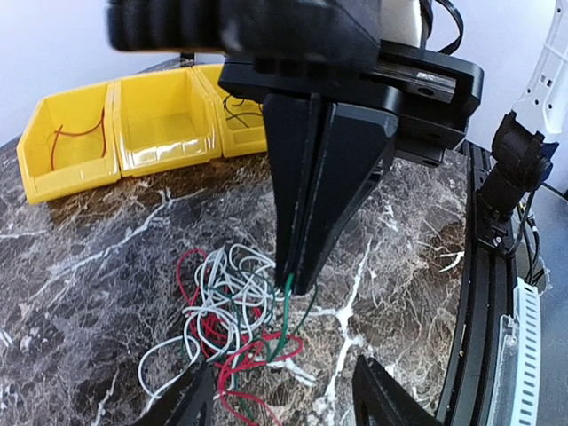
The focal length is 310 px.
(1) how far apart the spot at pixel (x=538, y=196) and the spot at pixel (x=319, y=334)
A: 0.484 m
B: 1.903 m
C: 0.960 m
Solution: A
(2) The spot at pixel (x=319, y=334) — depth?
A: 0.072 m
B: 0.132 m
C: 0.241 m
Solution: C
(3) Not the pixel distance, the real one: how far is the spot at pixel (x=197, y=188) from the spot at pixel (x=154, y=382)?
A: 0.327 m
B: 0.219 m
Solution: B
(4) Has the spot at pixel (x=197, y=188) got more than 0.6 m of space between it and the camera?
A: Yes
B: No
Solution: B
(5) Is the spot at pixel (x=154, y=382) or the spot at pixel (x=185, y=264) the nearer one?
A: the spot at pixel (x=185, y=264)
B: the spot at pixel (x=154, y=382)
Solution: B
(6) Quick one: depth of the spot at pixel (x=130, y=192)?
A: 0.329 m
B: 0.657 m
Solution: A
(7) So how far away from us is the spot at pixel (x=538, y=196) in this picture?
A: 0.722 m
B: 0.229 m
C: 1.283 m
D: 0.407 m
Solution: D
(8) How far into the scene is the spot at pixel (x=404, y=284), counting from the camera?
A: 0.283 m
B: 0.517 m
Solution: A
